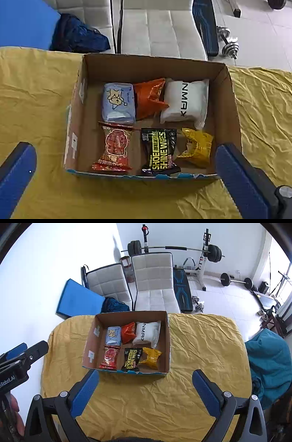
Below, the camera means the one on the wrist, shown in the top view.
depth at the yellow-covered table at (5, 93): 524 millimeters
